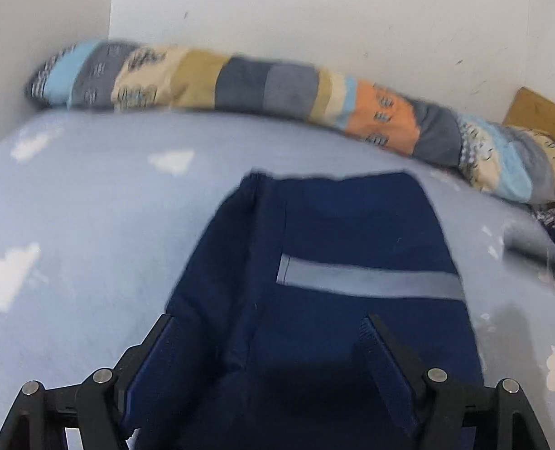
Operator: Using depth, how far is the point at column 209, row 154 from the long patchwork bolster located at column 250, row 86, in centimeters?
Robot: 23.2
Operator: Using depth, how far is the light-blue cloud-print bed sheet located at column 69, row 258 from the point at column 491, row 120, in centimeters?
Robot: 165.3
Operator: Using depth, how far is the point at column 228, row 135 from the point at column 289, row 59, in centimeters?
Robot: 69.1
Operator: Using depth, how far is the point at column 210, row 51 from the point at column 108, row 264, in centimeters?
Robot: 61.3
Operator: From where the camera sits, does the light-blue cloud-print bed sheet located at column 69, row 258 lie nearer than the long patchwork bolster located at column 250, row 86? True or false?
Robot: true
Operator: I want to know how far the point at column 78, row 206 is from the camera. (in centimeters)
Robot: 30.3
